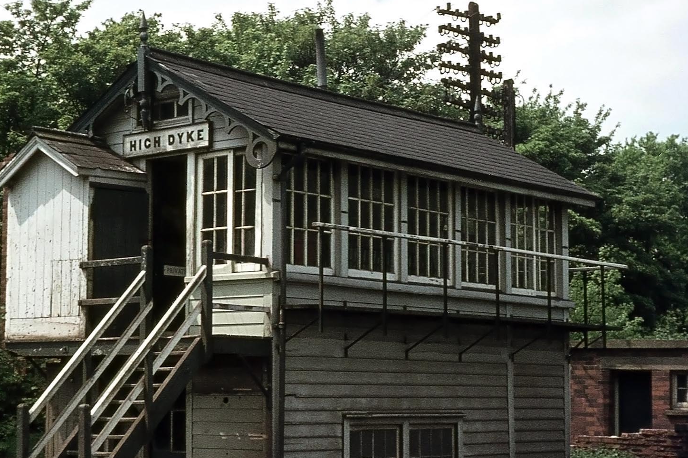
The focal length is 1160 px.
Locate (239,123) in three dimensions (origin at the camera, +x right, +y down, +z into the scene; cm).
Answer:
(-132, -134, 1467)

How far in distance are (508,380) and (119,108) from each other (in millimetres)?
7192

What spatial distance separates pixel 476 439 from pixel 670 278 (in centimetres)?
2601

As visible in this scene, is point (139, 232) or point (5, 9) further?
point (5, 9)

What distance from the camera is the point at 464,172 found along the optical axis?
673 inches

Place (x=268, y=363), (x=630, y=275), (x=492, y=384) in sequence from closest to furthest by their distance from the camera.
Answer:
(x=268, y=363)
(x=492, y=384)
(x=630, y=275)

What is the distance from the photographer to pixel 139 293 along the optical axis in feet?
47.1

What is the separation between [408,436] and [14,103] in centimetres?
1949

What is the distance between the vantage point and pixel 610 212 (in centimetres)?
3935

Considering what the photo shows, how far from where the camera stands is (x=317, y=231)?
1519 cm

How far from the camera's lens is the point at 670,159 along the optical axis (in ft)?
159

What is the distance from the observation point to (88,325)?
587 inches

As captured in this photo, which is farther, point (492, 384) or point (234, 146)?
point (492, 384)

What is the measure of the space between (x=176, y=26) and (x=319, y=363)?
92.9ft

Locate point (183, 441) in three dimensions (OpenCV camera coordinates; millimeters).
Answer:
(-2170, 2874, 15656)

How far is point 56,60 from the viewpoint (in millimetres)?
32631

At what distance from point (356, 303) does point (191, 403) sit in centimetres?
255

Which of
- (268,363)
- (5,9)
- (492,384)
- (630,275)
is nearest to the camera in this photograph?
(268,363)

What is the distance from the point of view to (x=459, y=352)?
17.2 meters

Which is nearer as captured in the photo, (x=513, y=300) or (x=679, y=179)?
(x=513, y=300)

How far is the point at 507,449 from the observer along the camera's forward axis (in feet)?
58.7

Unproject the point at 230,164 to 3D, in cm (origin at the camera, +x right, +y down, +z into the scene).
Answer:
(-146, -83, 1493)

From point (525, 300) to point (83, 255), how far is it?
281 inches
